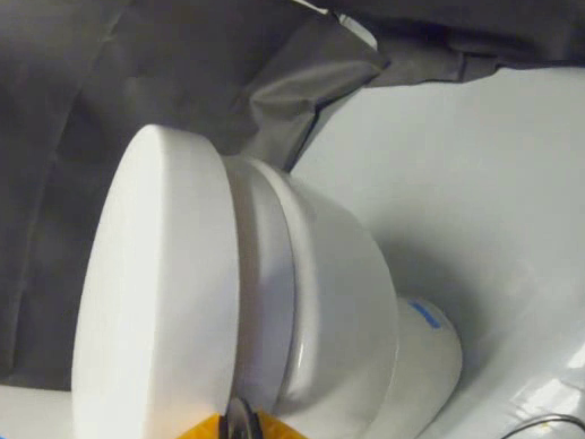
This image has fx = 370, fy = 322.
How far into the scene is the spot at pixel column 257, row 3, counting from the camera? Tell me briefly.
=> 29.3 in or so.
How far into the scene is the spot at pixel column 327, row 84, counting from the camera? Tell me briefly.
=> 37.1 in or so.
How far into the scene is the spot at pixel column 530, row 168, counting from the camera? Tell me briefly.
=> 19.9 in or so.
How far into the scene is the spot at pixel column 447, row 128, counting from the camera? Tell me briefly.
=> 27.1 in or so.
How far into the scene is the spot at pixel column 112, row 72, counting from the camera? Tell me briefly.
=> 28.6 in or so.
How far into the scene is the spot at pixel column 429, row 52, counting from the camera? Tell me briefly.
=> 27.8 in or so.
